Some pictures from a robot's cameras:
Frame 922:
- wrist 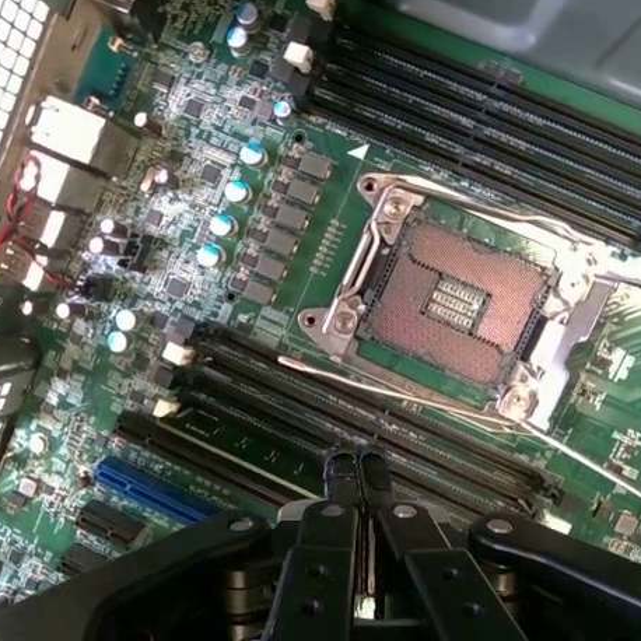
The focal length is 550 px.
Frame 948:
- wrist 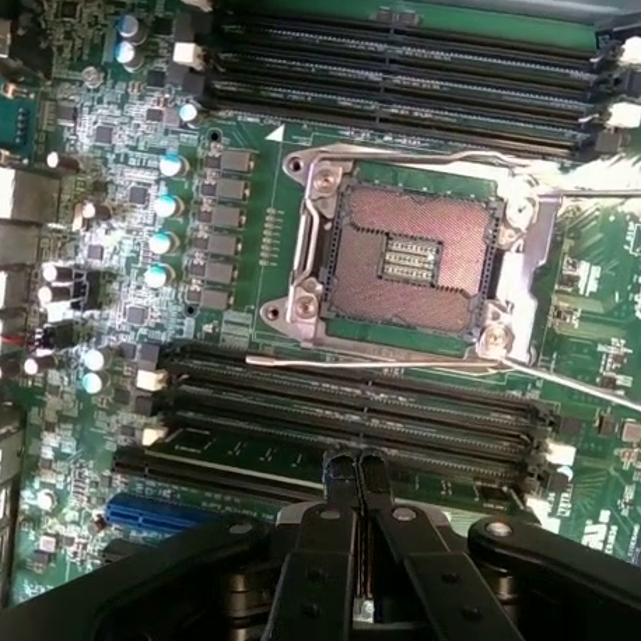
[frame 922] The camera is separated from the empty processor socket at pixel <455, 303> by 0.206 metres.
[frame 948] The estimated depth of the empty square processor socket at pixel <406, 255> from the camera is 0.202 metres.
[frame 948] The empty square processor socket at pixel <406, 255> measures 0.059 metres across.
